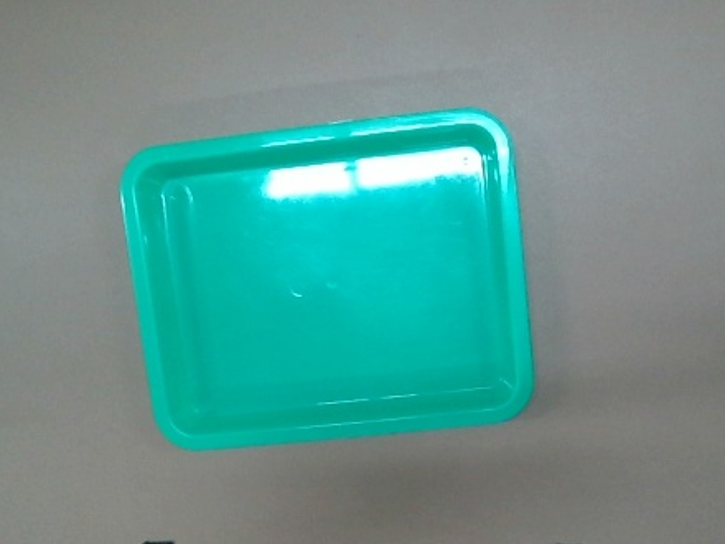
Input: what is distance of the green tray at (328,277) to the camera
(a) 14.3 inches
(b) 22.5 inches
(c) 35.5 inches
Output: (b) 22.5 inches
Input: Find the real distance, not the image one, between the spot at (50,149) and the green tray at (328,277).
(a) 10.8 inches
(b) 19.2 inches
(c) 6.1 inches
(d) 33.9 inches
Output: (a) 10.8 inches
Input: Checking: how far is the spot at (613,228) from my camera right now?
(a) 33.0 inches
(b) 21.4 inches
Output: (b) 21.4 inches
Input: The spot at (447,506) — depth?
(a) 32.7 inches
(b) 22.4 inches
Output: (b) 22.4 inches
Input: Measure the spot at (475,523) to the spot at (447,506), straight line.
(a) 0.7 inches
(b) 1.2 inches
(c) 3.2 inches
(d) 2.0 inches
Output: (b) 1.2 inches
